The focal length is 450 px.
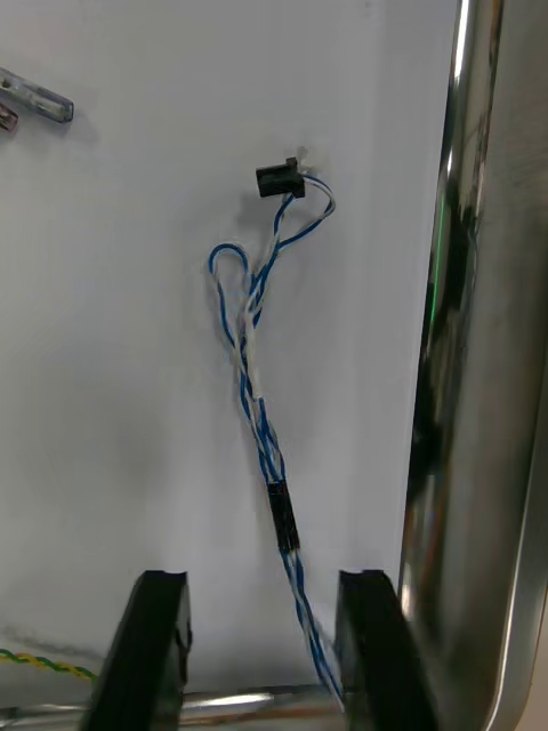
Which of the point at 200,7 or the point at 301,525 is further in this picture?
the point at 301,525

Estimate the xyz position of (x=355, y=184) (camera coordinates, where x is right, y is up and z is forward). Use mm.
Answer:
(25, 49, 122)

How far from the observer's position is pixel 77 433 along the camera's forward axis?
0.397ft

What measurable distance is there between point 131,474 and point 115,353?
34 millimetres

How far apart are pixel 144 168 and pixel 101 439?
72 millimetres

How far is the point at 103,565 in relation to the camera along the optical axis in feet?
0.421

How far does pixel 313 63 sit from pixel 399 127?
0.028 metres

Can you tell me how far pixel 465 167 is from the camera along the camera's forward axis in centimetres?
12.4

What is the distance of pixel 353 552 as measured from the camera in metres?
0.141

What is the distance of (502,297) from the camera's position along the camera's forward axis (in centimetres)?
11.9

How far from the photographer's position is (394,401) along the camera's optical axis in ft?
0.442

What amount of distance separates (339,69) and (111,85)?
0.191 ft

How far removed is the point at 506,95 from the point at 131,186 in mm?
98

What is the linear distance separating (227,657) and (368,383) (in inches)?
3.76

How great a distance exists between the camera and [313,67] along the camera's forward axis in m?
0.115

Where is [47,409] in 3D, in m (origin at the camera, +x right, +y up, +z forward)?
(-0.057, -0.012, 0.119)

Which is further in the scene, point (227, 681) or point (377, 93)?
point (227, 681)

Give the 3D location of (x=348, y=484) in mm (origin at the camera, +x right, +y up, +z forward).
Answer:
(26, -36, 137)

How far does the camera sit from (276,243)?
0.121m

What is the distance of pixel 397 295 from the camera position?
130 millimetres
